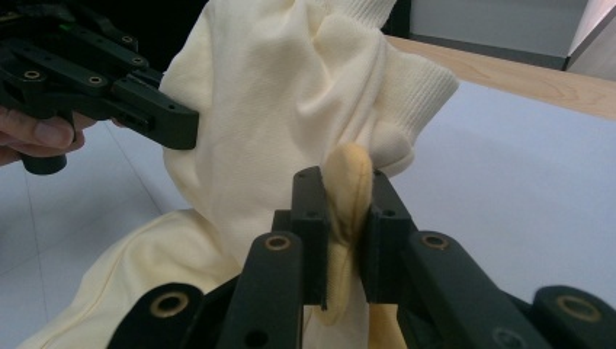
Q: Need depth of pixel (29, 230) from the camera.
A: 274 mm
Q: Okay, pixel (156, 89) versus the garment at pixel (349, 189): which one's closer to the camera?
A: the garment at pixel (349, 189)
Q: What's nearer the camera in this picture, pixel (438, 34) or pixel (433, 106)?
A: pixel (433, 106)
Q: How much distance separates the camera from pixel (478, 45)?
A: 1444 mm
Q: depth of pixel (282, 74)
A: 114 mm
